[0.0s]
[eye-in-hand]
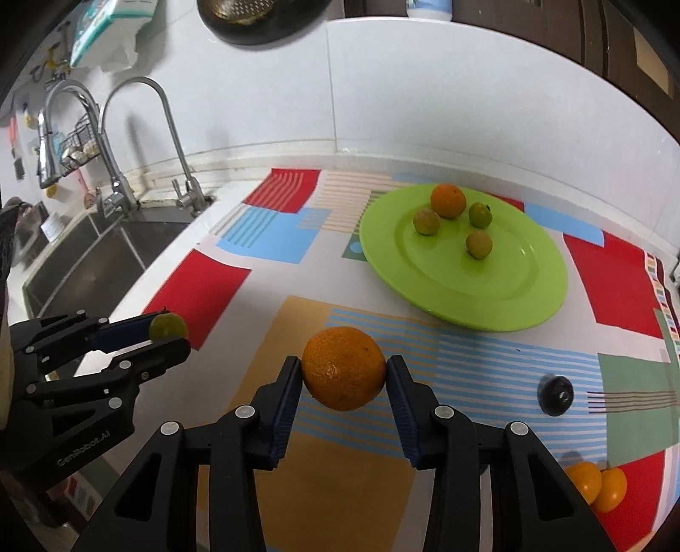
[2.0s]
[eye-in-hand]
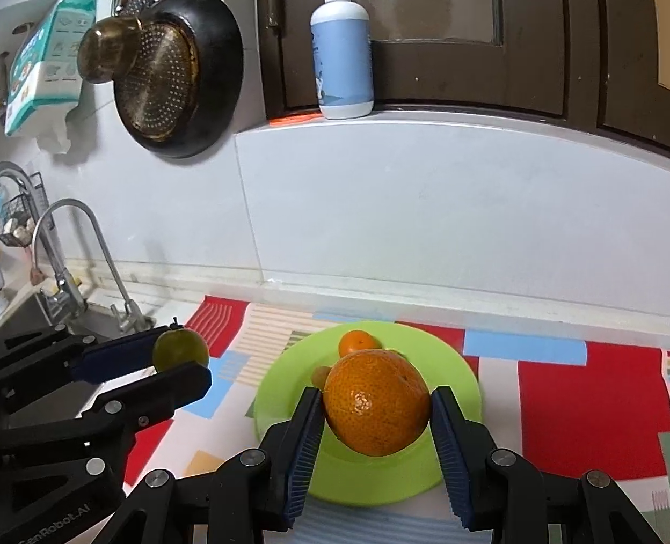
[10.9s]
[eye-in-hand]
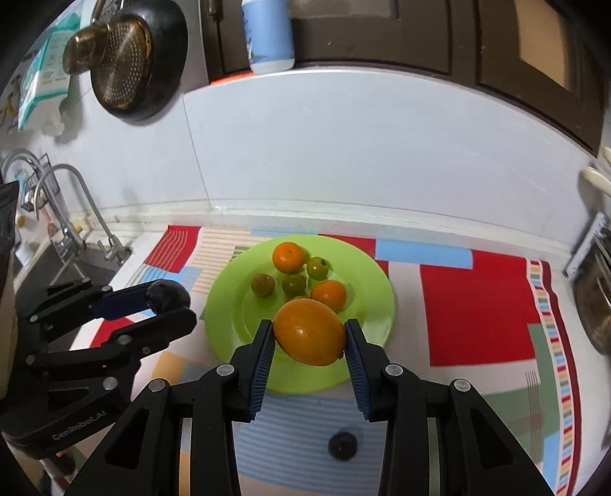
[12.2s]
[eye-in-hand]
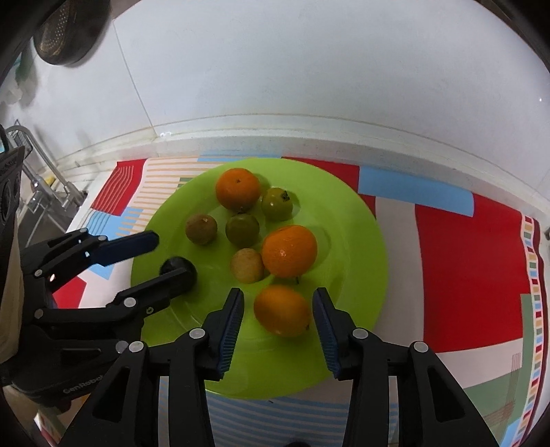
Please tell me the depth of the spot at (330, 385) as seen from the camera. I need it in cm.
12

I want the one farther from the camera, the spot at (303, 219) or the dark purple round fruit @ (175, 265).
spot at (303, 219)

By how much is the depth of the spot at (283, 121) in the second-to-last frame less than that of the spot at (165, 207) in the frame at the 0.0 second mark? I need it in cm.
15

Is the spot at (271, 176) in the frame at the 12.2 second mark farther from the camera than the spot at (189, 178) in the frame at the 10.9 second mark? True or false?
false

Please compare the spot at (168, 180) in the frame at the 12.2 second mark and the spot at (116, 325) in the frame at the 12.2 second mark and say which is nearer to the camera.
spot at (116, 325) in the frame at the 12.2 second mark

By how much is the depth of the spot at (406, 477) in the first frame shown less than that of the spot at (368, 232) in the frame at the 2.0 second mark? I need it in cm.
24

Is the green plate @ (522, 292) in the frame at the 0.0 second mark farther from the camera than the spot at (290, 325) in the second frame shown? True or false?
false

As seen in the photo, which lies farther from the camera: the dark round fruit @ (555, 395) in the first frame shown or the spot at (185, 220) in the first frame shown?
spot at (185, 220) in the first frame shown

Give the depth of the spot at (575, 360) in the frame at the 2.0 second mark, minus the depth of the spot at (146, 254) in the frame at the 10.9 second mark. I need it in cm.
-7

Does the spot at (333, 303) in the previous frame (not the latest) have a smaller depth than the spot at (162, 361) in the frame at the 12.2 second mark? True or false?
false

